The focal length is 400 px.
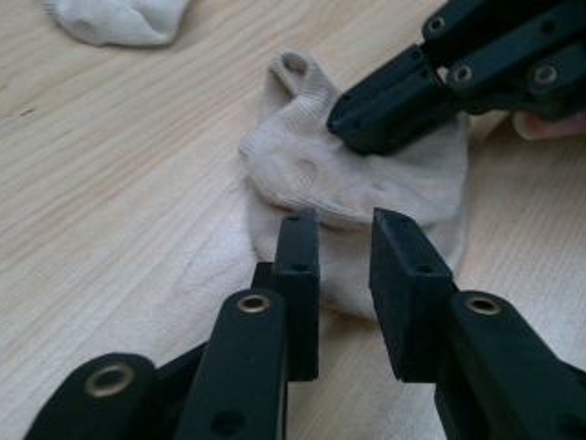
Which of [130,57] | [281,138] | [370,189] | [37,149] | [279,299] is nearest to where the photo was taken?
[279,299]

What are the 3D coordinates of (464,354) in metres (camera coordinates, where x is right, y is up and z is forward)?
(0.026, -0.021, 0.059)

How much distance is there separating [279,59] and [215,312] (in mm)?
90

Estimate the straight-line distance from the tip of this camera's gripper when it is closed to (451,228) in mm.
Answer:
37

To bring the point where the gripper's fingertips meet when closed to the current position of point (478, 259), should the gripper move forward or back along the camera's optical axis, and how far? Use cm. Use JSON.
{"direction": "forward", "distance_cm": 2.7}

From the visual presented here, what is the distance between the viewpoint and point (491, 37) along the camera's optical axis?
4.93 inches

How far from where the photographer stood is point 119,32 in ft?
0.611

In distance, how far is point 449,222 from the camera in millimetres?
120

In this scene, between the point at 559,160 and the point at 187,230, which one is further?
the point at 559,160

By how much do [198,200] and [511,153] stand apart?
13.1cm

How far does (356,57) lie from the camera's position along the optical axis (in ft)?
0.639

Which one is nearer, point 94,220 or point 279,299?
point 279,299

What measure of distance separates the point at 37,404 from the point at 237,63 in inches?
6.09

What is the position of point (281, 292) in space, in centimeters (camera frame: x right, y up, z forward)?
(-0.2, -1.3, 7.2)

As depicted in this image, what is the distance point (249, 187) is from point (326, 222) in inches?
1.89

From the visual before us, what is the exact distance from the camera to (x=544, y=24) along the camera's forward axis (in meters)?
0.103

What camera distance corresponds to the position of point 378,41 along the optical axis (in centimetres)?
20.3

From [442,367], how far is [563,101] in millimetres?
84

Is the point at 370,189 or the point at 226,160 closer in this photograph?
the point at 370,189

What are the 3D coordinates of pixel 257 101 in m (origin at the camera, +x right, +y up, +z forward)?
(-0.016, 0.052, 0.176)

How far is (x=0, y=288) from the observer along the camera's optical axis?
128 mm

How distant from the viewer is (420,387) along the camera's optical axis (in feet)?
0.377

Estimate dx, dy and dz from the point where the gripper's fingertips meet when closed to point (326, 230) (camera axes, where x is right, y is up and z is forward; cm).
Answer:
(-0.3, 0.3, 1.1)

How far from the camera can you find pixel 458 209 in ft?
0.406

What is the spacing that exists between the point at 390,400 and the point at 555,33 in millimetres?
109

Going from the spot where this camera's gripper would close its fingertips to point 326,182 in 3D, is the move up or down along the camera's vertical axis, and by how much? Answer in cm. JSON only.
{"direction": "up", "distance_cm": 1.8}

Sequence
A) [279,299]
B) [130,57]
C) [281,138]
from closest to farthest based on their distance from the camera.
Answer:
[279,299], [281,138], [130,57]
